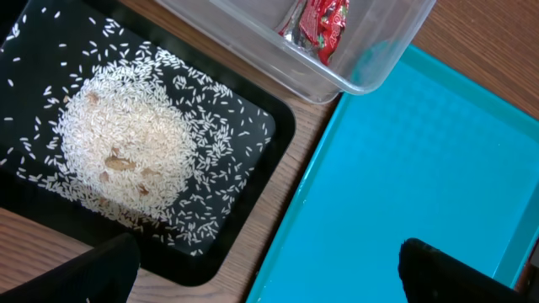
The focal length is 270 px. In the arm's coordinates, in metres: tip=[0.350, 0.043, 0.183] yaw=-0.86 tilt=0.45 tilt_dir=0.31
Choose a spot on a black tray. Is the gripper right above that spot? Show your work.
Black tray: at (32, 202)
Spot straight below the gripper: (235, 176)
Gap right in the picture ≈ -0.177 m
Gap up in the picture ≈ -0.018 m
Picture right, in the arm's axes = (cos(yaw), sin(yaw)) = (cos(-0.86), sin(-0.86)) = (0.652, -0.758)
Picture up, in the arm's axes = (-sin(yaw), cos(yaw)) = (0.758, 0.652)
Move = gap right × picture right + gap up × picture up = -0.177 × (0.652, -0.758) + (-0.018) × (0.758, 0.652) = (-0.129, 0.122) m
Goal = tip + move = (0.350, 0.043) + (-0.129, 0.122) = (0.221, 0.165) m
Distance to move = √((-0.129)² + 0.122²) = 0.178 m
Lined up (within 0.02 m)? 0.178 ≥ 0.02, so no
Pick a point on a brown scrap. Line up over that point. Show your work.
Brown scrap: at (116, 163)
Spot straight below the gripper: (235, 176)
Gap right in the picture ≈ -0.111 m
Gap up in the picture ≈ 0.014 m
Picture right, in the arm's axes = (cos(yaw), sin(yaw)) = (cos(-0.86), sin(-0.86)) = (0.652, -0.758)
Picture up, in the arm's axes = (-sin(yaw), cos(yaw)) = (0.758, 0.652)
Move = gap right × picture right + gap up × picture up = -0.111 × (0.652, -0.758) + 0.014 × (0.758, 0.652) = (-0.062, 0.093) m
Goal = tip + move = (0.350, 0.043) + (-0.062, 0.093) = (0.288, 0.136) m
Distance to move = √((-0.062)² + 0.093²) = 0.112 m
Lined up before the move (within 0.02 m)? 0.112 ≥ 0.02, so no
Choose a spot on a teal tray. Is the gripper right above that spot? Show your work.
Teal tray: at (422, 172)
Spot straight below the gripper: (235, 176)
Gap right in the picture ≈ 0.213 m
Gap up in the picture ≈ 0.000 m
Picture right, in the arm's axes = (cos(yaw), sin(yaw)) = (cos(-0.86), sin(-0.86)) = (0.652, -0.758)
Picture up, in the arm's axes = (-sin(yaw), cos(yaw)) = (0.758, 0.652)
Move = gap right × picture right + gap up × picture up = 0.213 × (0.652, -0.758) + 0.000 × (0.758, 0.652) = (0.139, -0.161) m
Goal = tip + move = (0.350, 0.043) + (0.139, -0.161) = (0.489, -0.118) m
Distance to move = √(0.139² + (-0.161)²) = 0.213 m
Lined up (within 0.02 m)? 0.213 ≥ 0.02, so no
